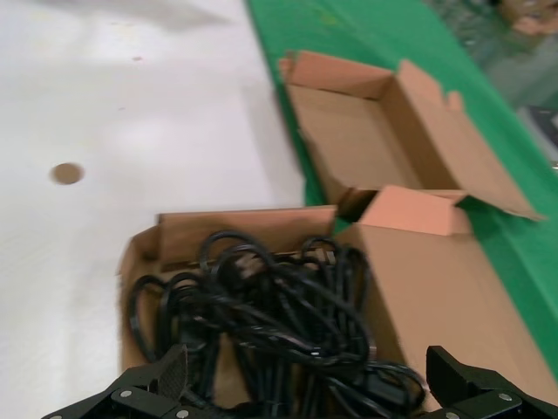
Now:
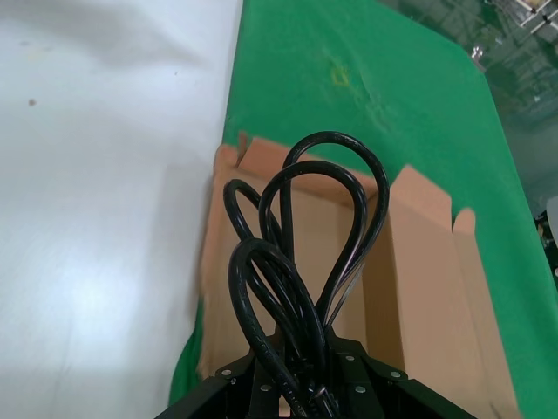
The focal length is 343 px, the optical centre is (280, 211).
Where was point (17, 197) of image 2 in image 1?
[160, 114]
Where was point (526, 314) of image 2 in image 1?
[518, 153]
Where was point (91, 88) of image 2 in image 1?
[169, 46]
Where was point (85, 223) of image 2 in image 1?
[208, 124]
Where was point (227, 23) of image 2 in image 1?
out of view
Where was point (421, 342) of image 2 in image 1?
[455, 161]
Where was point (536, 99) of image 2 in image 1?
[469, 43]
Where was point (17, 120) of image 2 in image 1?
[135, 70]
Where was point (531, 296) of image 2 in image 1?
[518, 142]
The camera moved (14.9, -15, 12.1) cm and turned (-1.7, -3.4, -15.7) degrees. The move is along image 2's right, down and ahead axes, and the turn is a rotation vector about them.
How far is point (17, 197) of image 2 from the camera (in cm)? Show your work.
Same point in image 1: (160, 114)
Lens distortion: small
Without the rotation = (160, 114) rotated by (1.7, 3.4, 15.7) degrees = (213, 79)
Parallax in x = 213 − 17 = 196 px
Pixels from centre = 213 − 280 = -67 px
Depth = (focal length × move right − pixels from centre × move ahead) / parallax = (343 × 14.9 − (-67) × 12.1) / 196 = (5110.7 − (-810.7)) / 196 = 5921.4 / 196 = 30.2 cm
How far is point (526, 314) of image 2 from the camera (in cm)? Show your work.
Same point in image 1: (518, 153)
Lens distortion: small
Without the rotation = (518, 153) rotated by (1.7, 3.4, 15.7) degrees = (559, 213)
Parallax in y = 213 − 314 = -101 px
Pixels from centre = 213 − 211 = 2 px
Depth = (focal length × move down − pixels from centre × move ahead) / parallax = (343 × (-15) − 2 × 12.1) / (-101) = (-5145 − 24.2) / (-101) = -5169.2 / (-101) = 51.2 cm
